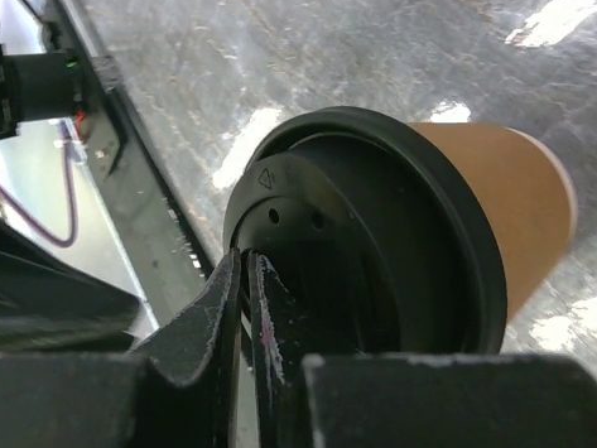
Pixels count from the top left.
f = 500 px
How far should the end effector advance along its axis to be level with the tan paper cup? Reply in plain English.
Answer:
Depth-wise, along the approach, the tan paper cup lies in front of the fingers by 6 mm.
Which side would I find the tan paper cup on relative to my fingers, left or right? Reply in plain English.
Answer:
Aligning the TCP with the tan paper cup requires a shift to the right.
